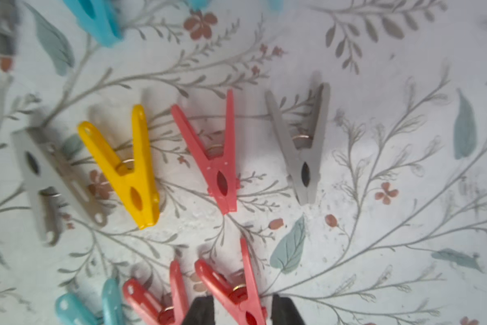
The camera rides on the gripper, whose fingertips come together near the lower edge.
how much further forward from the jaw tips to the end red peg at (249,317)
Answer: Around 3.7 cm forward.
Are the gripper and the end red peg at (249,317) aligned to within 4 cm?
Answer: no
